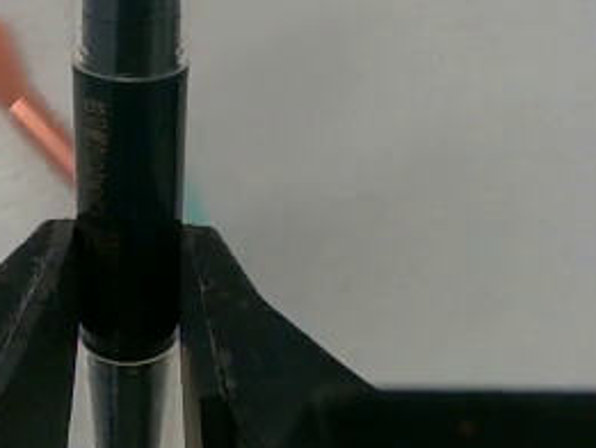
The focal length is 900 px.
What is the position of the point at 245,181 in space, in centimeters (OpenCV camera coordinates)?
(-1.8, -1.4, 29.4)

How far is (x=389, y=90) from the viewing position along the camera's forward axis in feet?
1.009

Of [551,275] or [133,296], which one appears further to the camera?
[551,275]

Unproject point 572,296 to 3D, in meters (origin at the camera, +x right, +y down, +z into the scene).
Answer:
(0.092, 0.024, 0.323)

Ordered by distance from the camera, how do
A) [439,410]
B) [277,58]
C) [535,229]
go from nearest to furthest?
[439,410]
[277,58]
[535,229]

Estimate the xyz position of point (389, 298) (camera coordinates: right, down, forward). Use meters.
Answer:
(0.029, 0.024, 0.306)

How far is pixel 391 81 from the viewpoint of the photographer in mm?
308

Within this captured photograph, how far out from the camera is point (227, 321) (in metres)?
0.101

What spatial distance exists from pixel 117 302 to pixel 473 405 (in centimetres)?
10.8

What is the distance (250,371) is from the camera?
87 millimetres

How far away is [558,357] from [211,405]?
0.856ft

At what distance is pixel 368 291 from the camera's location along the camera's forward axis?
0.997 feet

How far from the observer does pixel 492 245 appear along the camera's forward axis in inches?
12.43

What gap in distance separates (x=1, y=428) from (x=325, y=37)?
0.245 meters

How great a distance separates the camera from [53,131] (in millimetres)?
274

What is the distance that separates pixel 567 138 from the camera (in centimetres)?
32.4

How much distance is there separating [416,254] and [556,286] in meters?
0.051

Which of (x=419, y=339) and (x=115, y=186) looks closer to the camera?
(x=115, y=186)

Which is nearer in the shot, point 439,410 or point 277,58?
point 439,410

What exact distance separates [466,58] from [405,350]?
10.2 cm

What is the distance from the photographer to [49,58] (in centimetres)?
27.7

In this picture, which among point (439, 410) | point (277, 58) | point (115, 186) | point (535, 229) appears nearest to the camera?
point (439, 410)

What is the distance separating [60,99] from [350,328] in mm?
120
